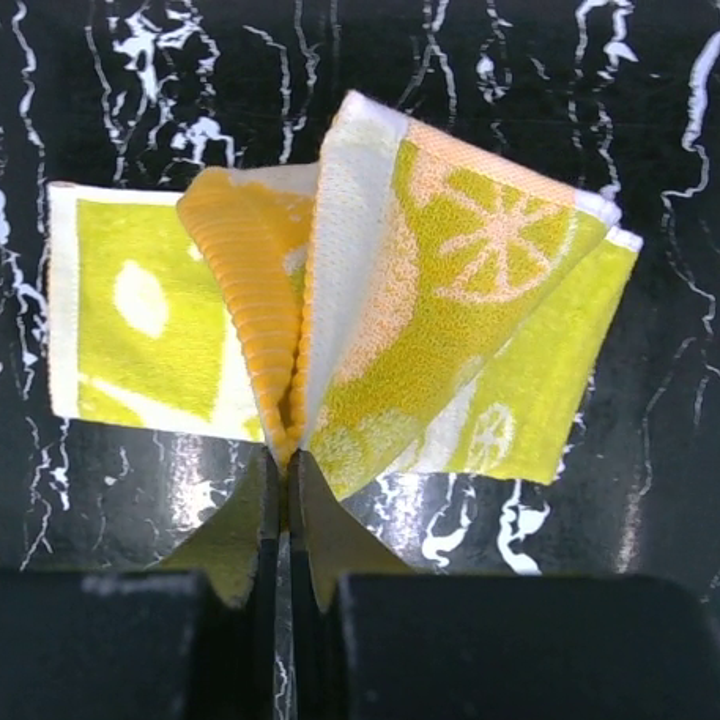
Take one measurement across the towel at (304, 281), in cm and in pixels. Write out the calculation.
Real size ≈ 27.7 cm
Opposite edges: (50, 206), (591, 367)
Size in the image = √((591 − 50)² + (367 − 206)²) = 564 px
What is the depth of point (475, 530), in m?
0.330
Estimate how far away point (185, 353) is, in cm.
32.4
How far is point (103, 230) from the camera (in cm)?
31.5
